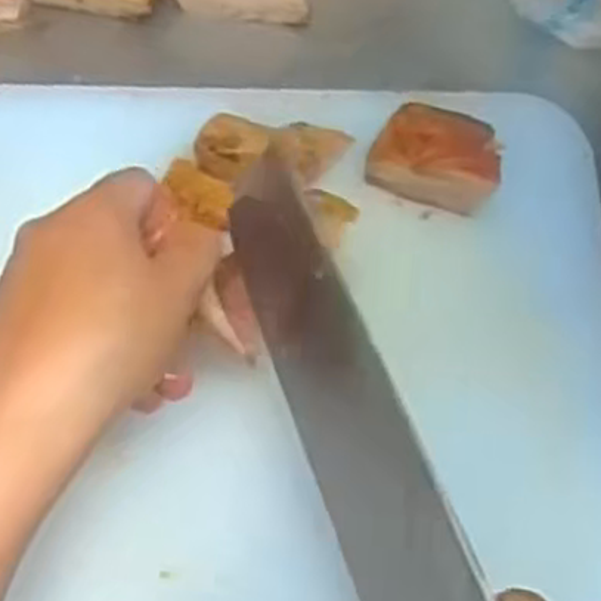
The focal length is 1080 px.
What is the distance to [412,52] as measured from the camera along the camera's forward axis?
0.689 metres

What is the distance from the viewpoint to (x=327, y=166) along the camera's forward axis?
0.569 meters

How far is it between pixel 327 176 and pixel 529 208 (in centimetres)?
10.7

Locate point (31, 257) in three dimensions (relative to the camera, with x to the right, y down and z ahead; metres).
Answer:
(-0.099, -0.016, 0.398)

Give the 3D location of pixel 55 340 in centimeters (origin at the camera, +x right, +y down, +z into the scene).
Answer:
(-8.6, 1.4, 38.0)

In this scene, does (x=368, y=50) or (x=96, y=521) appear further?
(x=368, y=50)

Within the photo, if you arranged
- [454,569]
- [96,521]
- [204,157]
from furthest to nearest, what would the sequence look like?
1. [204,157]
2. [96,521]
3. [454,569]

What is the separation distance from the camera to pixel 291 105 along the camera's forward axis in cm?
59.8

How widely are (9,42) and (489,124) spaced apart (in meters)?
0.299

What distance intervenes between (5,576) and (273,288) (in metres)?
0.168

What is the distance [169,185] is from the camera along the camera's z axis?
55.8cm

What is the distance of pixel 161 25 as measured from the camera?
26.53 inches

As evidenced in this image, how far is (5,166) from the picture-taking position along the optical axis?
56.5cm

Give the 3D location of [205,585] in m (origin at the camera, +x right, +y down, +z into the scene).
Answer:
(-0.042, 0.124, 0.488)

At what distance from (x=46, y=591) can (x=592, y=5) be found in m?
0.423

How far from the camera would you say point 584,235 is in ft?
1.821

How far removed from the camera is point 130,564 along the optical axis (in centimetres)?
48.5

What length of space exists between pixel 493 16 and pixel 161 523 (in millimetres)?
386

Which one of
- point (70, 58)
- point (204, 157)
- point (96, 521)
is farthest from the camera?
point (70, 58)

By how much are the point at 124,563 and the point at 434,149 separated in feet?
0.811

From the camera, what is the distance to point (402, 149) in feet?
1.792

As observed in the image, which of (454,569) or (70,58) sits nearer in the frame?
(454,569)
